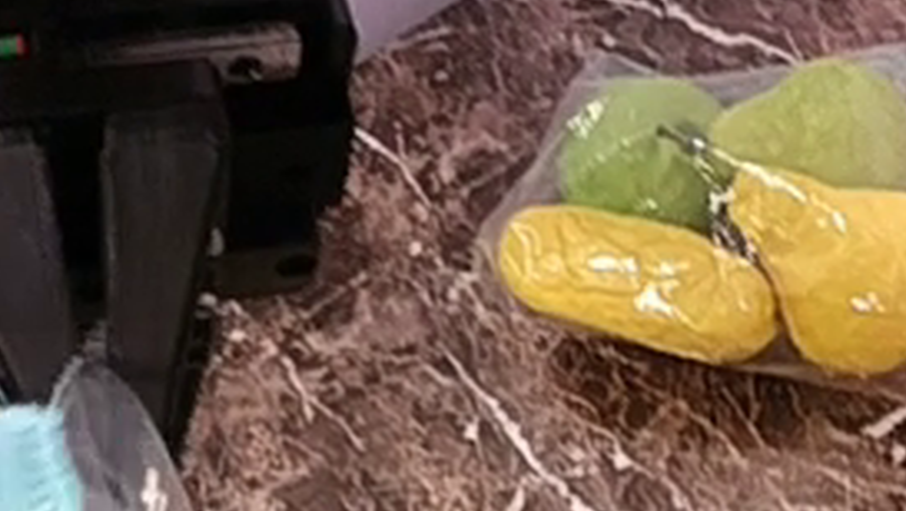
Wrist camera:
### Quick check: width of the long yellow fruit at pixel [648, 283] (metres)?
I'd put it at 0.044m.

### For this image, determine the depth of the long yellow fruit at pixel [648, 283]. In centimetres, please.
That's 40.2cm.

